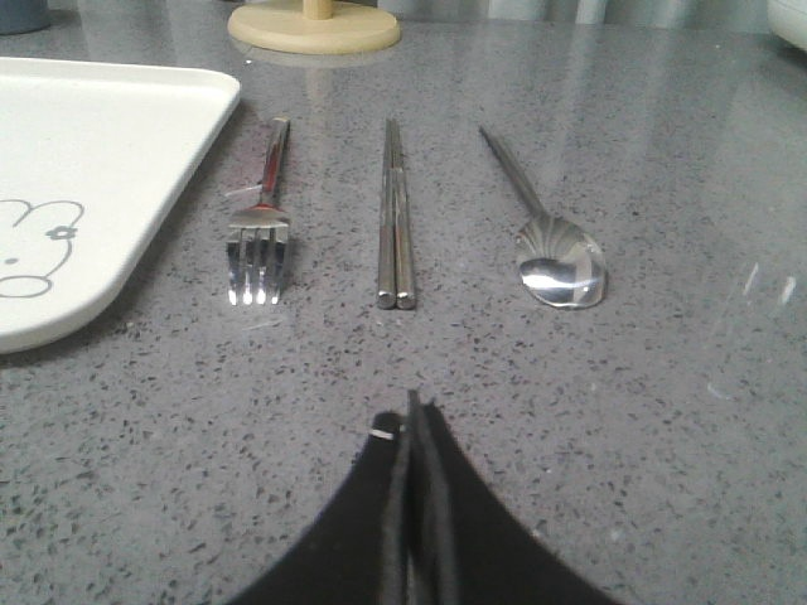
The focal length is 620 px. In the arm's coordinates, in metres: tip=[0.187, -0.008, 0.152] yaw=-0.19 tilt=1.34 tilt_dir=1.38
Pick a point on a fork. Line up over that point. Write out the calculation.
Fork: at (261, 221)
Going straight down, the gripper lands at: (414, 594)
Offset right in the image ~ -0.060 m
Offset up in the image ~ 0.149 m
Image right, in the arm's axes = (cos(yaw), sin(yaw)) = (cos(-0.19), sin(-0.19)) = (0.982, -0.189)
Image up, in the arm's axes = (-sin(yaw), cos(yaw)) = (0.189, 0.982)
Move = offset right * image right + offset up * image up = -0.060 * (0.982, -0.189) + 0.149 * (0.189, 0.982) = (-0.031, 0.158) m
Goal = tip + move = (0.187, -0.008) + (-0.031, 0.158) = (0.156, 0.150) m
Distance to move = sqrt((-0.031)**2 + 0.158**2) = 0.161 m
Lined up already (within 0.02 m)? 0.161 >= 0.02, so no
